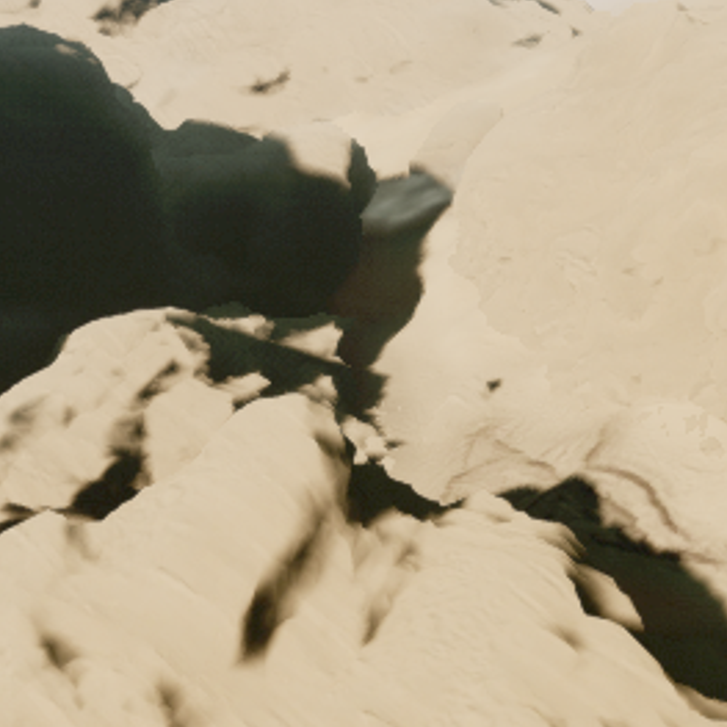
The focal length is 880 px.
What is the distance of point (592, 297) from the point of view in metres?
44.7

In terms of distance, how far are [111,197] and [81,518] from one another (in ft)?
77.2

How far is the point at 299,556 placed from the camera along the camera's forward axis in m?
27.4

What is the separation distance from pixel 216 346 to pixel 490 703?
30739 millimetres

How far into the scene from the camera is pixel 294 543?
1074 inches

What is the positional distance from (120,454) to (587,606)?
23743 millimetres

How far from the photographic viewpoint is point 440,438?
47628 millimetres

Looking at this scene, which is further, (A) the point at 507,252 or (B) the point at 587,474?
(A) the point at 507,252

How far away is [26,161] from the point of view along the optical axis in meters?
56.7

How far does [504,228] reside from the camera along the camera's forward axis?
52.2 metres

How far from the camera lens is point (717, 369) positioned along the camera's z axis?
3533 cm

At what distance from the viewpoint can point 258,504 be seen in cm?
2764

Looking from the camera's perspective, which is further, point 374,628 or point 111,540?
point 111,540

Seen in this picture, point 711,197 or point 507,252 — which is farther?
point 507,252

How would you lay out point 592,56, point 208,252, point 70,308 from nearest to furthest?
point 592,56, point 70,308, point 208,252

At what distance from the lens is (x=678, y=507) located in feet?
117

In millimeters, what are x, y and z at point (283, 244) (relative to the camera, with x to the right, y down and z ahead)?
(-5715, -9289, 67604)

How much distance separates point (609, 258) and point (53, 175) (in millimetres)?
34667

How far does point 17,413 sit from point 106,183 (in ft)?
68.9

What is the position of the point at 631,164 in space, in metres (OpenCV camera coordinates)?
(14.58, -10.80, 45.46)

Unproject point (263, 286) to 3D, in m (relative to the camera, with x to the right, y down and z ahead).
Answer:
(-6.93, -6.10, 66.74)

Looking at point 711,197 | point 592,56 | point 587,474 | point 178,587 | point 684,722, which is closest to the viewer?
point 684,722

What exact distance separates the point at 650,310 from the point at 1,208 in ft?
128
